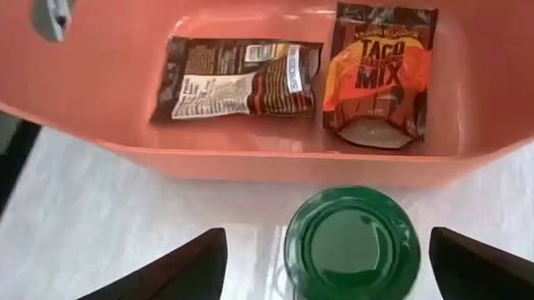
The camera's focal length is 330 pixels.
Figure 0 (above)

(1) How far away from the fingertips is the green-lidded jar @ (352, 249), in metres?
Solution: approx. 0.008 m
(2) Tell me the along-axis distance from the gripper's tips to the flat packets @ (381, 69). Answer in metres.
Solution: approx. 0.155 m
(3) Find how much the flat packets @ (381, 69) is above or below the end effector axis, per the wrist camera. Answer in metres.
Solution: up: 0.049 m
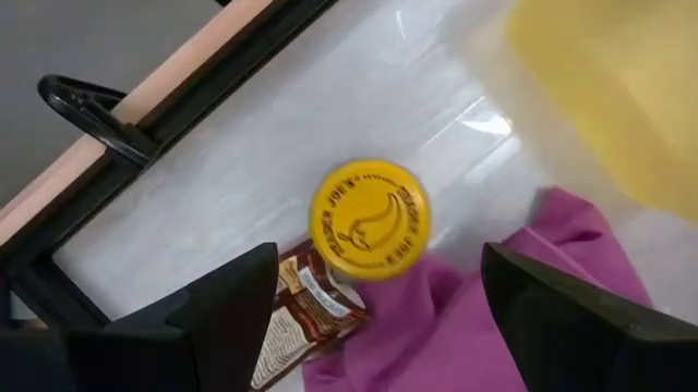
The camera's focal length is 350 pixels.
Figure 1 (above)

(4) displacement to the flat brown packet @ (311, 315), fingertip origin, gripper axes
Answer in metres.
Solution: left: 0.037 m, then down: 0.100 m, then forward: 0.099 m
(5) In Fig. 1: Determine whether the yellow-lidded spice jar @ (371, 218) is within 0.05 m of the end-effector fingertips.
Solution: no
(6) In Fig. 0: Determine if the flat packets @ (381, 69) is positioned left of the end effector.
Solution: no
